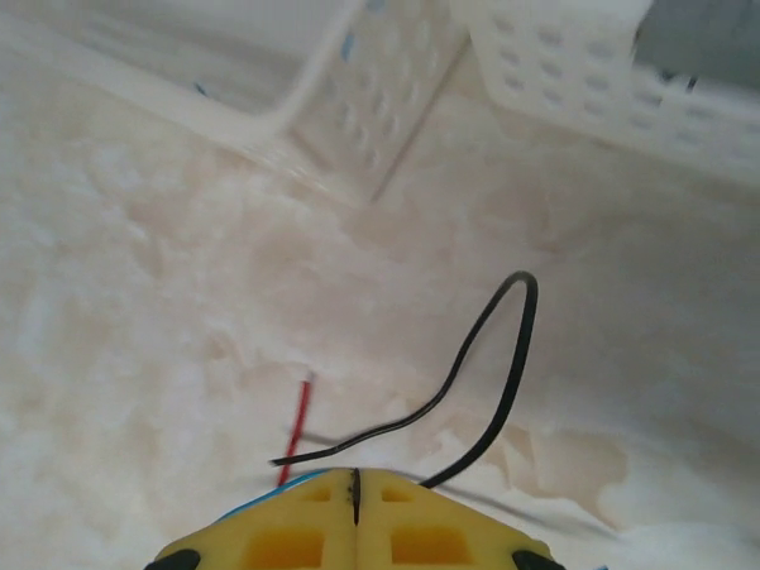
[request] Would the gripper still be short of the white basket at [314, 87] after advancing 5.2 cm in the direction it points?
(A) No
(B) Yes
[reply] (B) Yes
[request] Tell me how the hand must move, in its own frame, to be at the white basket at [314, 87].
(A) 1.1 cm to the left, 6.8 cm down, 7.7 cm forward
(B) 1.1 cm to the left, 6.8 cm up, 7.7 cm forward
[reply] (B) 1.1 cm to the left, 6.8 cm up, 7.7 cm forward
